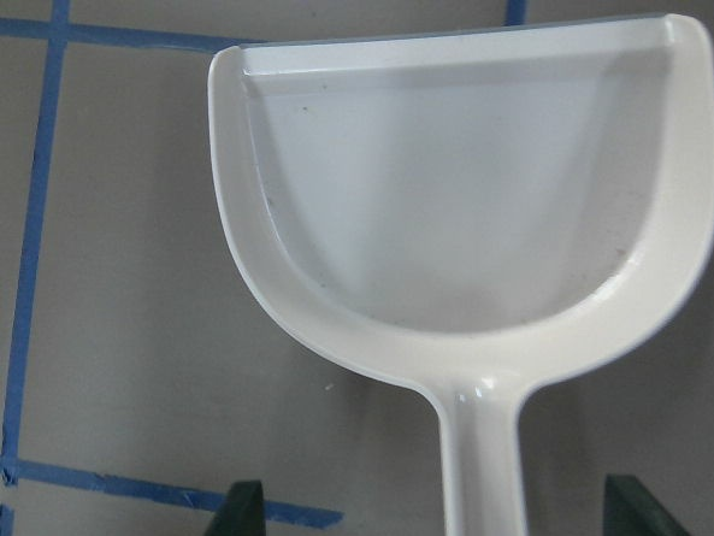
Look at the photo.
Input: Please state the horizontal and vertical adjustment that aligns the gripper's axis with the cream plastic dustpan. Tell me briefly.
Output: 27 millimeters right and 81 millimeters up in the gripper frame.
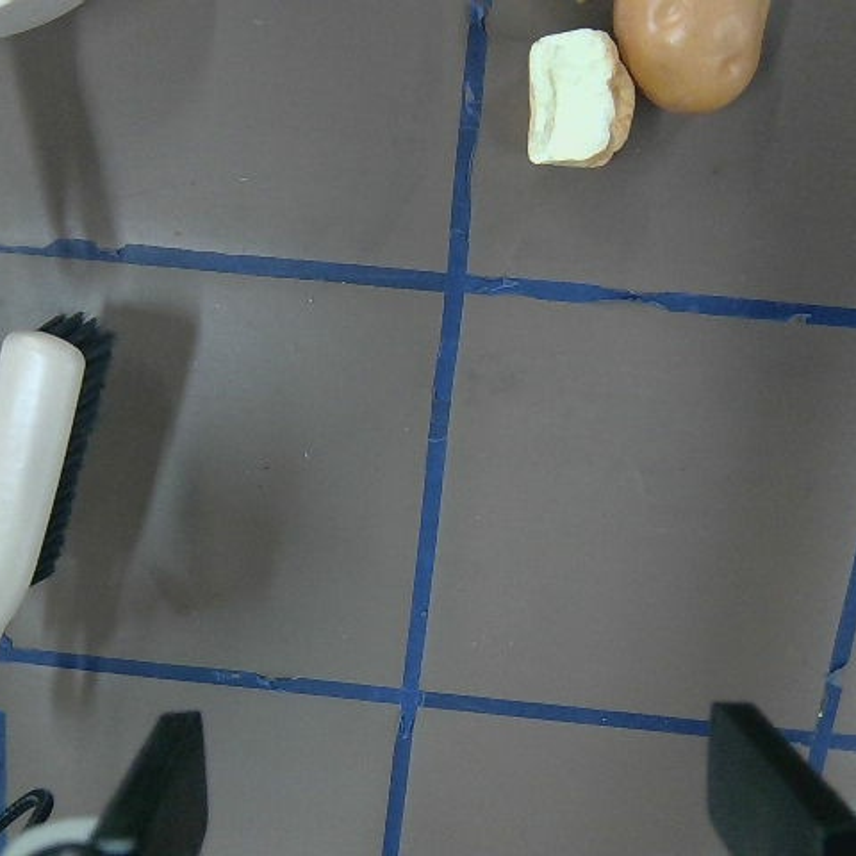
Input: Please state the horizontal and vertical adjustment that aligns the gripper's axis with the brush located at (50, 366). Tell me briefly.
Output: 175 millimeters left and 60 millimeters up in the gripper frame.
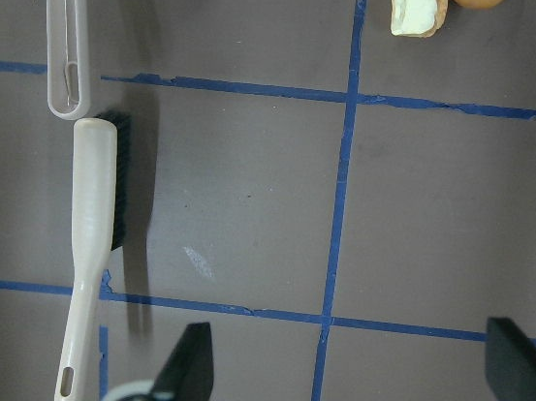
Input: Please state the horizontal and vertical adjustment that aligns the gripper's axis with the cream plastic dustpan. Tell me briefly.
Output: 213 millimeters left and 144 millimeters up in the gripper frame.
